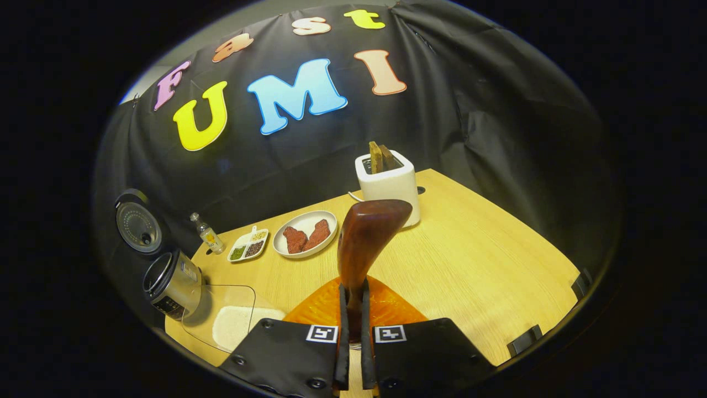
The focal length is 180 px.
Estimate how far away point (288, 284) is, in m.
0.33
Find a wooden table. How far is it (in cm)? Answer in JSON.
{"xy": [469, 259], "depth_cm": 25.4}
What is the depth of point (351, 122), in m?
0.61
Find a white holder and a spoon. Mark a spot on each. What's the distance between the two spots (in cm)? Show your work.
White holder: at (386, 185), depth ≈ 32.7 cm
Spoon: at (367, 237), depth ≈ 8.3 cm
Gap across the image ≈ 7.8 cm
Depth gap = 32.7 − 8.3 = 24.4 cm
Distance = √(gap across the image² + depth gap²) = √(7.8² + 24.4²) = 25.6 cm
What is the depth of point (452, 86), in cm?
54.5
